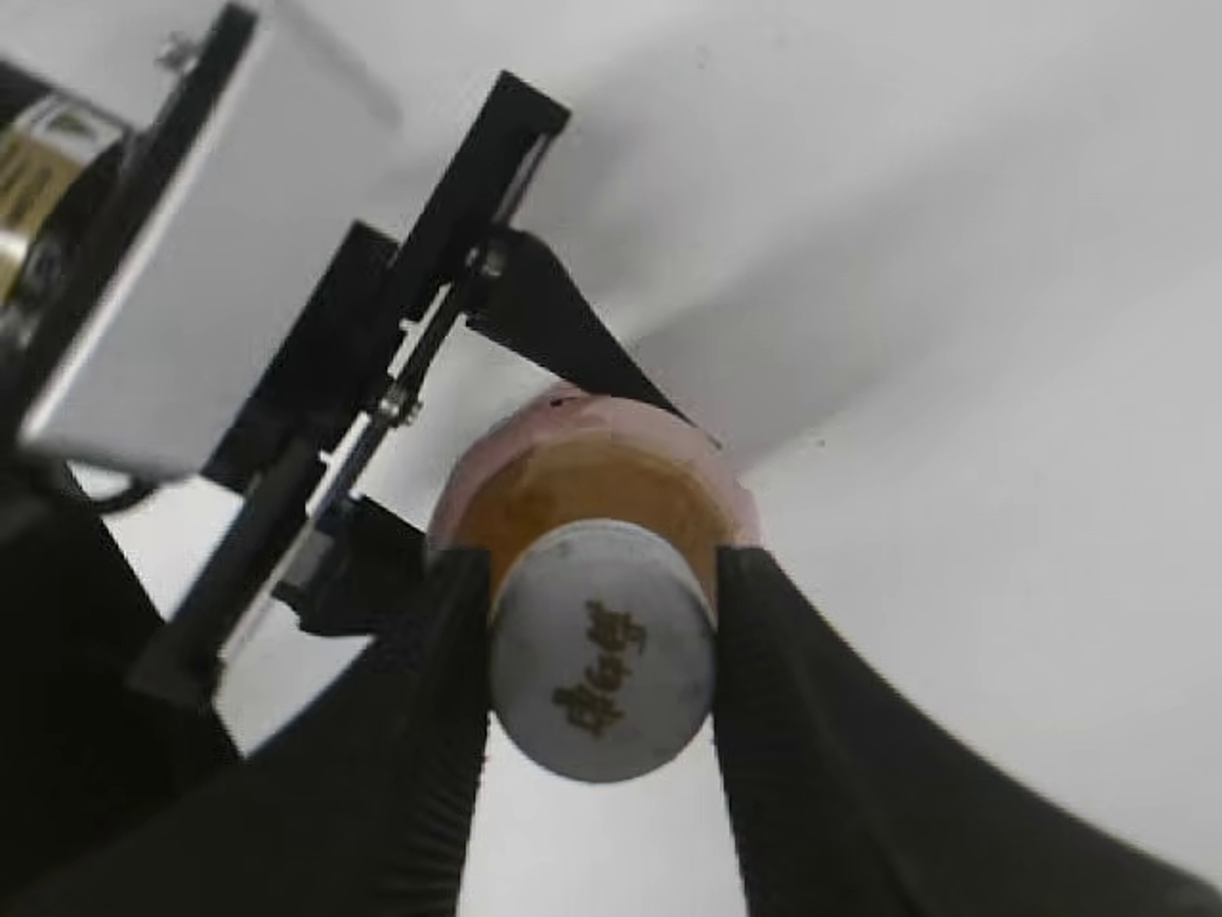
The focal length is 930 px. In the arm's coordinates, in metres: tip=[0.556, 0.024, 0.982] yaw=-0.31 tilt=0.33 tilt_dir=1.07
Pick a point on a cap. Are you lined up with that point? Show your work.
Cap: at (602, 656)
Going straight down, the gripper lands at: (606, 620)
Offset right in the picture ≈ -0.001 m
Offset up in the picture ≈ -0.001 m
Picture right, in the arm's axes = (cos(yaw), sin(yaw)) = (cos(-0.31), sin(-0.31)) = (0.952, -0.305)
Picture up, in the arm's axes = (-sin(yaw), cos(yaw)) = (0.305, 0.952)
Move = offset right × picture right + offset up × picture up = -0.001 × (0.952, -0.305) + (-0.001) × (0.305, 0.952) = (-0.001, -0.001) m
New position = tip + move = (0.556, 0.024) + (-0.001, -0.001) = (0.555, 0.023) m
Length of the move = √((-0.001)² + (-0.001)²) = 0.001 m
Lined up (within 0.02 m)? 0.001 < 0.02, so yes
